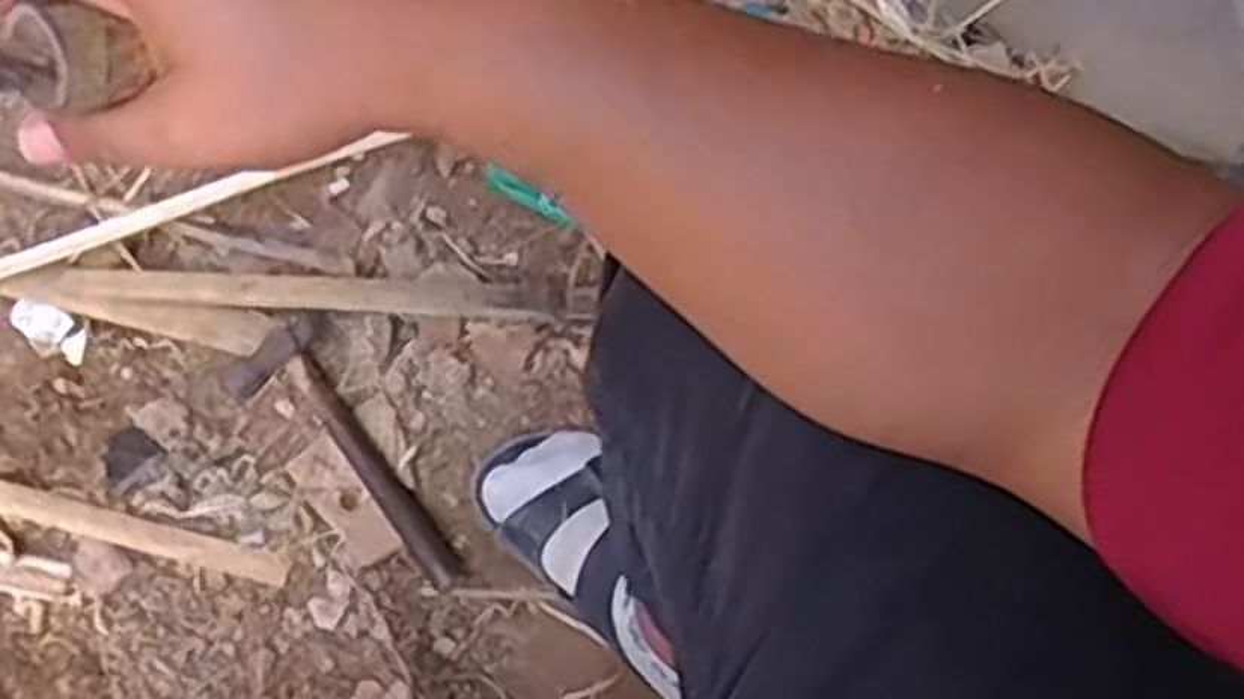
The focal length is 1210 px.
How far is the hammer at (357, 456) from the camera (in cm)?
81.7
